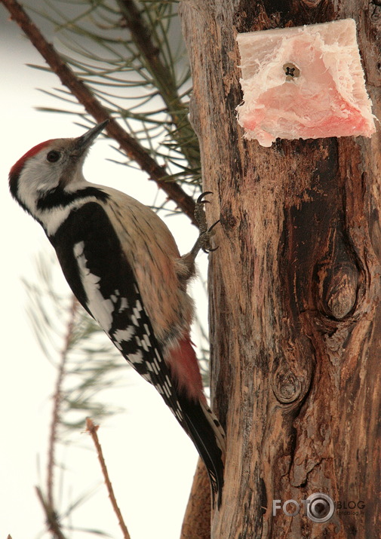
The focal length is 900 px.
Estimate the true distance between the woodpecker @ x=124, y=277 and the pink fat on suet @ x=305, y=85. [centimeters] Answer: About 14.6 cm
The pink fat on suet @ x=305, y=85 vs the thin twig @ x=59, y=402, which is nearer the lens? Answer: The pink fat on suet
How far into the scene is the woodpecker @ x=124, y=277, counting from the camera, in centimeters? Answer: About 45.2 cm
